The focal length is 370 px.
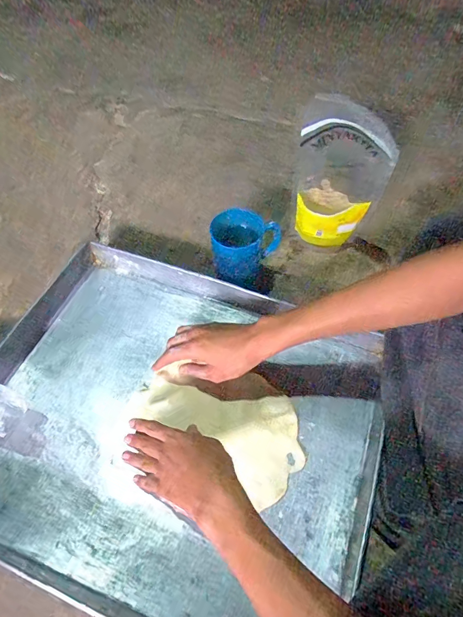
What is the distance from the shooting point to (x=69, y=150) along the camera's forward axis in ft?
2.639

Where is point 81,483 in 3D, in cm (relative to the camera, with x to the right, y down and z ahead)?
(-18.8, 21.9, 46.1)

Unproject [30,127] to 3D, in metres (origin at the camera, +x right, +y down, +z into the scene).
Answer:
(-0.446, -0.403, 0.821)

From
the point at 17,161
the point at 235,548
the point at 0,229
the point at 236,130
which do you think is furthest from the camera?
the point at 236,130

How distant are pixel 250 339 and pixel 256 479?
0.177m

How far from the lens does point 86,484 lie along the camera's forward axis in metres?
0.461

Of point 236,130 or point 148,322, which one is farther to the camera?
point 236,130

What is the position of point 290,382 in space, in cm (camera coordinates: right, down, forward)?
(8.5, 10.8, 53.5)

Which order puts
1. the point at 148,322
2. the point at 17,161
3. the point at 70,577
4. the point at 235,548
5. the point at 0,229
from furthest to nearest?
the point at 17,161, the point at 0,229, the point at 148,322, the point at 70,577, the point at 235,548

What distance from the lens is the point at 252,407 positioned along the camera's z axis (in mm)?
510

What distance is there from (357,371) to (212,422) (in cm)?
22.3

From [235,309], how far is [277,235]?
135mm

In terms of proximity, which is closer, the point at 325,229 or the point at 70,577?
the point at 70,577

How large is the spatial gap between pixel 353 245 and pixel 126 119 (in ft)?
1.978

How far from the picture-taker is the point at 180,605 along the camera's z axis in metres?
0.398

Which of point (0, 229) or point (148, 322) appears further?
point (0, 229)

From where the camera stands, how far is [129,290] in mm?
611

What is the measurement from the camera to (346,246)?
0.656 metres

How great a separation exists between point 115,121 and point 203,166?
0.258 meters

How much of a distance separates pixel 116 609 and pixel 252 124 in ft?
2.934

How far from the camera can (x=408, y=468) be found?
1.368 feet

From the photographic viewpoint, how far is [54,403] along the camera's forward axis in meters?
0.512

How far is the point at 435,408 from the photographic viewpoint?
42.5 cm
